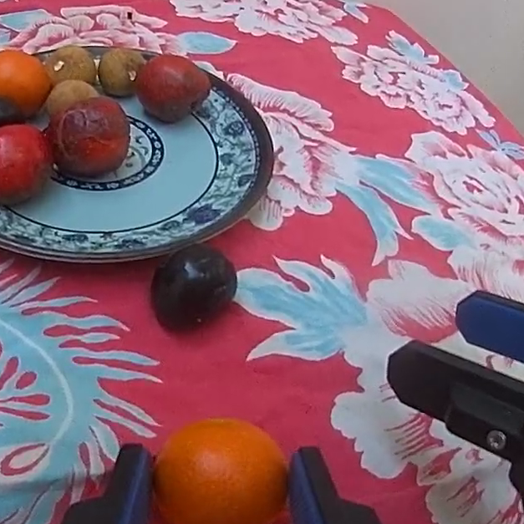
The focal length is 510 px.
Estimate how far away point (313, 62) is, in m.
0.302
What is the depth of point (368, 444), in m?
0.161
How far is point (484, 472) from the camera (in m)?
0.163
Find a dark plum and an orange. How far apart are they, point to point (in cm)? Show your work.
Dark plum: at (193, 287), depth ≈ 15.6 cm
Orange: at (220, 479), depth ≈ 11.5 cm
Gap in the image plane ≈ 4.8 cm
Depth gap = 15.6 − 11.5 = 4.1 cm
Total distance = √(gap in the image plane² + depth gap²) = √(4.8² + 4.1²) = 6.3 cm
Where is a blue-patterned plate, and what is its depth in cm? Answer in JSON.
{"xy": [222, 175], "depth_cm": 21.0}
